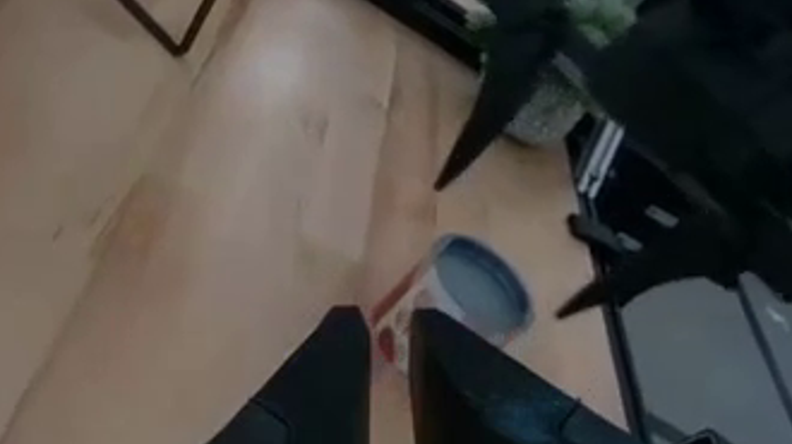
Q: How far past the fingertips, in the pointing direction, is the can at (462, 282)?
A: approximately 27.0 centimetres
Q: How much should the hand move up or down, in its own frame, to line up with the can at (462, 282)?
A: 11.6 centimetres down
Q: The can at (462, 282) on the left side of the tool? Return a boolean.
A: false
